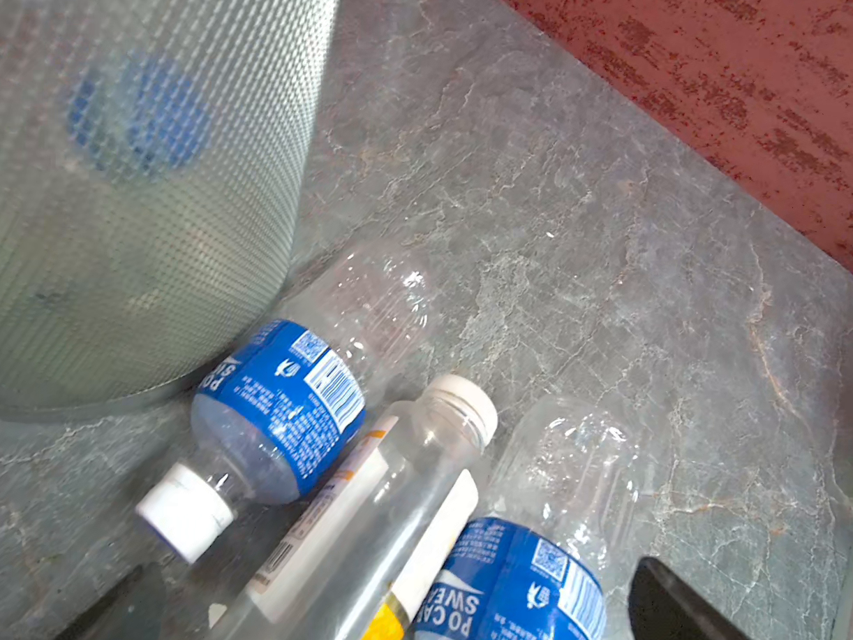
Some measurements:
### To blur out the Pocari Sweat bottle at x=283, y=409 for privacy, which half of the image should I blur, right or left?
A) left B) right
A)

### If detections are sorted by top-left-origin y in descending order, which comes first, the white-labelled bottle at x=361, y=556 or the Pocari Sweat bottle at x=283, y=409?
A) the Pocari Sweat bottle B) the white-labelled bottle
B)

